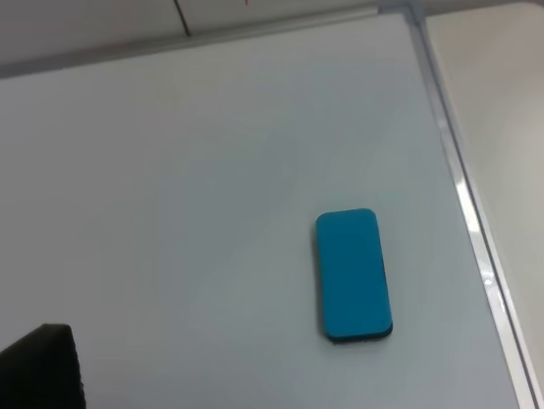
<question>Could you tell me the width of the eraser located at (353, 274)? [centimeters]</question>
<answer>about 5.2 cm</answer>
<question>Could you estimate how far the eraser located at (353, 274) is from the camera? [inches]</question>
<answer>about 18.6 in</answer>
